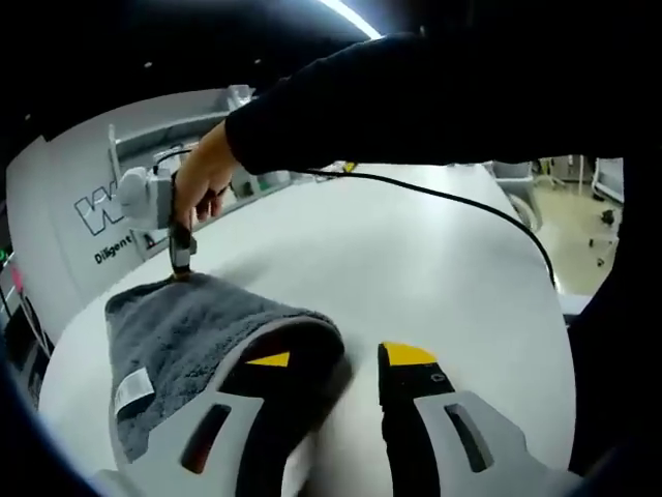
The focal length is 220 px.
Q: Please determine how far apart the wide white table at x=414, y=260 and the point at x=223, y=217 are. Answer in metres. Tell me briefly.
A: Somewhere around 1.024 m.
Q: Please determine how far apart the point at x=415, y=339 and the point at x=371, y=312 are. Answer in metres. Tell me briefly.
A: Somewhere around 0.042 m.
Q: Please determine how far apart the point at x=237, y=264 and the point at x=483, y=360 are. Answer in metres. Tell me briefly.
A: Somewhere around 0.338 m.
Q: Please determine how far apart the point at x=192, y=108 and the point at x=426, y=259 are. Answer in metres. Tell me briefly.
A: Somewhere around 3.498 m.
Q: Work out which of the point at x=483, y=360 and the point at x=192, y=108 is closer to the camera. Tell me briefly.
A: The point at x=483, y=360 is in front.
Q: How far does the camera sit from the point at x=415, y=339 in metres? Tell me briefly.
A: The camera is 0.122 m from the point at x=415, y=339.
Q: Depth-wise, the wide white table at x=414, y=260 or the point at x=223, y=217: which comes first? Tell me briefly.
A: The nearer one is the wide white table at x=414, y=260.
